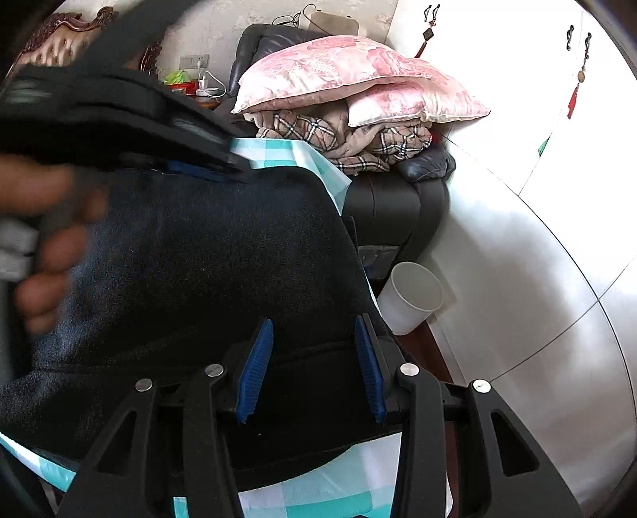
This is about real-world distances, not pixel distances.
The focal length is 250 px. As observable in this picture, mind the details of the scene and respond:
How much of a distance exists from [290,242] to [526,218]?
0.748 m

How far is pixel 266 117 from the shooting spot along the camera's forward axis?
571 millimetres

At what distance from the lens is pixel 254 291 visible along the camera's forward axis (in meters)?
0.132

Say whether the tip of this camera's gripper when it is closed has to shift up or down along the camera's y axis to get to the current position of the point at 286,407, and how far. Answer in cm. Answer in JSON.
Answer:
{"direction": "down", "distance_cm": 2.3}

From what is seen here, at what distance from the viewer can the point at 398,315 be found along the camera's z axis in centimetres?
86.1

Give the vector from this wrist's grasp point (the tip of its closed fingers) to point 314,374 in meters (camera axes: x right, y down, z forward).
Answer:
(-0.004, 0.011, -0.029)

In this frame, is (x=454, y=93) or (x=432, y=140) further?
(x=432, y=140)

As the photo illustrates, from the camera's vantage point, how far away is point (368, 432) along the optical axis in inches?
3.27

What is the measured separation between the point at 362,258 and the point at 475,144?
0.606 m

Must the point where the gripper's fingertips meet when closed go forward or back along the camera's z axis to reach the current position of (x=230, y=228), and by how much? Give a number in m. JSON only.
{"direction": "forward", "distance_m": 0.029}

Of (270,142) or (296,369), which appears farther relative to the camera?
(270,142)

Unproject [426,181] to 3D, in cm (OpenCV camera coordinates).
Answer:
(37.1, -29.3, 77.8)

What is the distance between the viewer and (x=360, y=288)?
0.431ft

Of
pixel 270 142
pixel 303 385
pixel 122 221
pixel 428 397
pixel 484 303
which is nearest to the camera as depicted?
pixel 428 397

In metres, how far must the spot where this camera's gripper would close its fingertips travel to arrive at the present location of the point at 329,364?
0.028

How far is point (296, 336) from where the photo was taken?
112mm

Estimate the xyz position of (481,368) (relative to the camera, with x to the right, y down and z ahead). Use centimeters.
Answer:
(58.2, 37.4, 69.3)

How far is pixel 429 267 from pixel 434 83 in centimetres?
72.7

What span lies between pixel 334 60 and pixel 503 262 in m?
0.788

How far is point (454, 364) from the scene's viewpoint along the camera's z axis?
0.821 meters

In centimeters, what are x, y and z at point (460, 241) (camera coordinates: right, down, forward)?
(51.9, -8.7, 80.6)

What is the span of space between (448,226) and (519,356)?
0.554 metres

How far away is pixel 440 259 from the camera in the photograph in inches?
35.92

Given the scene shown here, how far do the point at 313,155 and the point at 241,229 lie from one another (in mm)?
409

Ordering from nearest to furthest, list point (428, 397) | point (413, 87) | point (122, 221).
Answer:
point (428, 397)
point (122, 221)
point (413, 87)

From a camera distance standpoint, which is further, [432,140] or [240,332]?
[432,140]

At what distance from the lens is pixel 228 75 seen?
3.077 ft
